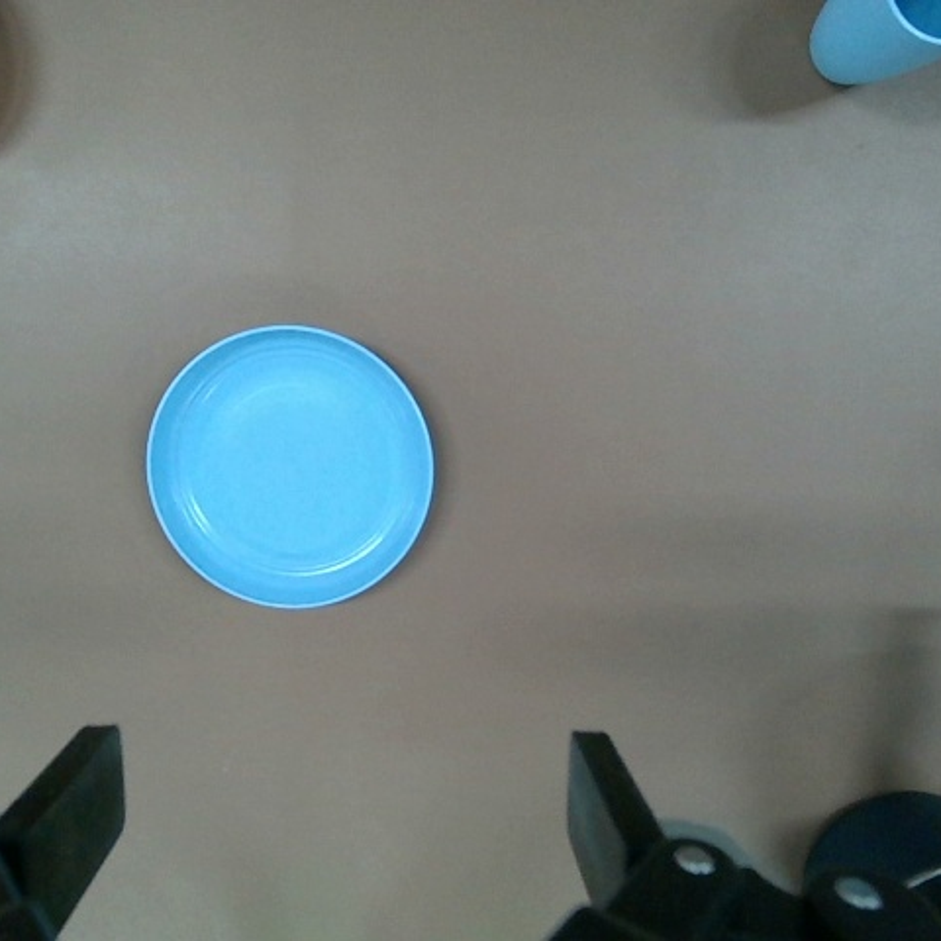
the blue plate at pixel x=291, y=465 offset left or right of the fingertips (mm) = 66 left
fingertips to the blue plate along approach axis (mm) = 390
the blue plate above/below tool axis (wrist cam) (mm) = 21 up
